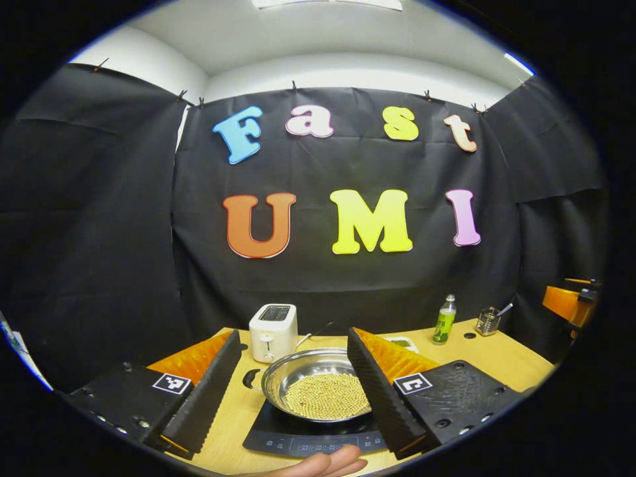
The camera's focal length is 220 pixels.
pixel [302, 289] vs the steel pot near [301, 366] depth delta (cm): 45.6
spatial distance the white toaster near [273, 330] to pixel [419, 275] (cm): 63.5
